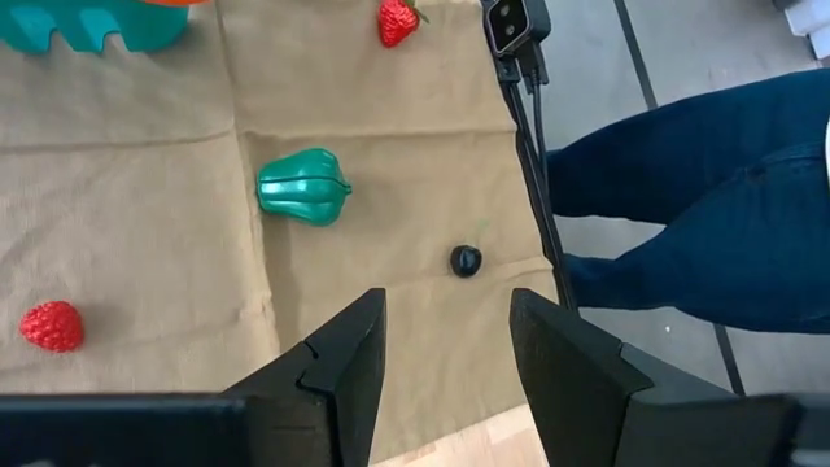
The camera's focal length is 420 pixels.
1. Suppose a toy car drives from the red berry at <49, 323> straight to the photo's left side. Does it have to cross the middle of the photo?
no
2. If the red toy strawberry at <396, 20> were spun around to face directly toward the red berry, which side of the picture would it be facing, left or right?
left
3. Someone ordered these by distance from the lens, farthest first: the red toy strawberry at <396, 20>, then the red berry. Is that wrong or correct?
correct
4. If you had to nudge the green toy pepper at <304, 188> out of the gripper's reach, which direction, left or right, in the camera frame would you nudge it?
left
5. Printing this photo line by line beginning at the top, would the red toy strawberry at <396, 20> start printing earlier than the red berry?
yes
